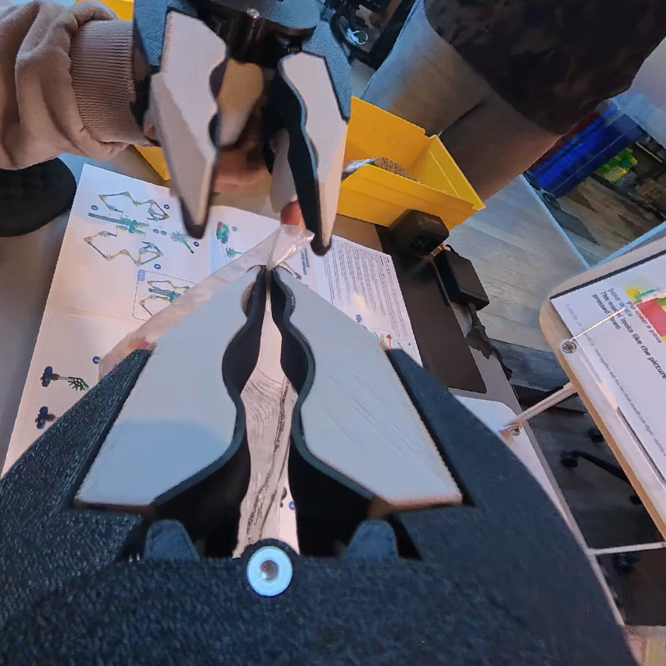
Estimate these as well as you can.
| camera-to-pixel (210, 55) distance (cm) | 15 |
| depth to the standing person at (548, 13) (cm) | 68 |
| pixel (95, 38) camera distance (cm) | 22 |
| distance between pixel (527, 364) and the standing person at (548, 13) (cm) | 184 |
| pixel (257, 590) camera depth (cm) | 5 |
